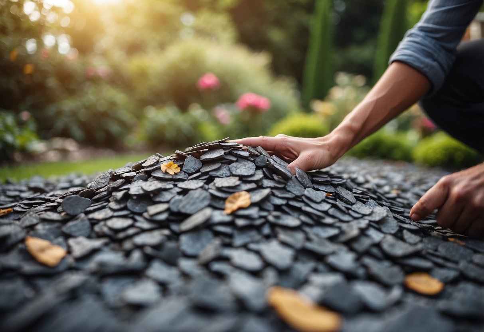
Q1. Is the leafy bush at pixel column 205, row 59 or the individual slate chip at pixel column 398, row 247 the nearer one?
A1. The individual slate chip.

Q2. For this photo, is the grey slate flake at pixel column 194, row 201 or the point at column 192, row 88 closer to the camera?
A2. The grey slate flake at pixel column 194, row 201.

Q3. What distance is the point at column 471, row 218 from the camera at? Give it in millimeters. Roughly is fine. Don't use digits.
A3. Four hundred eighty-five millimetres.

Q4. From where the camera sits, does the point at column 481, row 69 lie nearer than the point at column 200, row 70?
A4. Yep.

